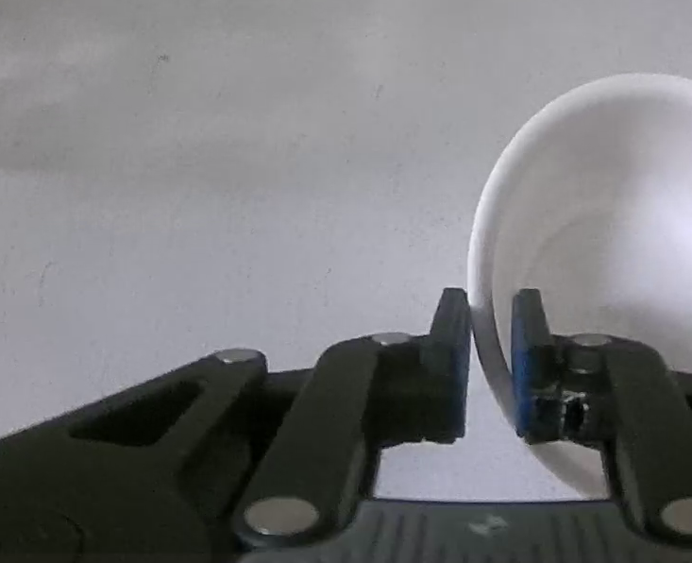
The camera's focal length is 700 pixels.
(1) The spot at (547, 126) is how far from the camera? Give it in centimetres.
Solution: 16.5
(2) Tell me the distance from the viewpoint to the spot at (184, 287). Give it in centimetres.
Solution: 20.2
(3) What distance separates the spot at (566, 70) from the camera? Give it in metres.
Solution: 0.234
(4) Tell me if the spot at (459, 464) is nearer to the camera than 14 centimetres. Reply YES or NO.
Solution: NO
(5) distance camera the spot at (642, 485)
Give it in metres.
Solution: 0.066
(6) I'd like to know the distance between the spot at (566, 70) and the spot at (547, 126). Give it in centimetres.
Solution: 8.4
